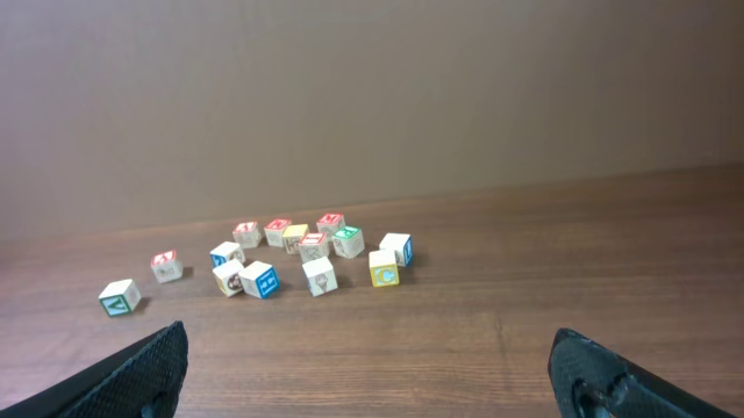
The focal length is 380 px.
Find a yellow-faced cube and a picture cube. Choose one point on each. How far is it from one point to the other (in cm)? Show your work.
Yellow-faced cube: at (384, 267), depth: about 41.9 cm
Picture cube: at (120, 296), depth: about 44.6 cm
Difference in the image plane: about 31.6 cm
Depth difference = 44.6 - 41.9 = 2.7 cm
Straight-line distance = sqrt(difference in the image plane^2 + depth difference^2) = sqrt(31.6^2 + 2.7^2) = 31.7 cm
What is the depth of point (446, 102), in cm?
55.9
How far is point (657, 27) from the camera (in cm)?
49.0
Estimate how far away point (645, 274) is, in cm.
37.6
